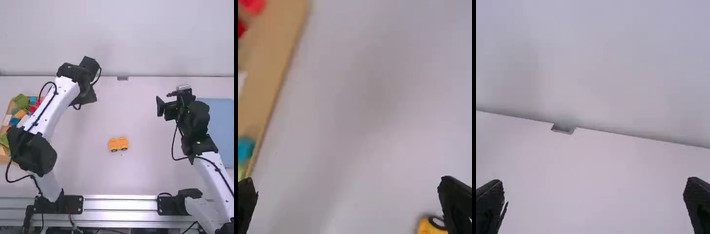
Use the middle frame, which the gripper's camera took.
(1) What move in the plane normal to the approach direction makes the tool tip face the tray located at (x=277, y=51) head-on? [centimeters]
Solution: The move is 11.8 cm to the left and 3.4 cm up.
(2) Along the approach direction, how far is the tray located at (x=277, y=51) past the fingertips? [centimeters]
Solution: Close to 26.5 cm.
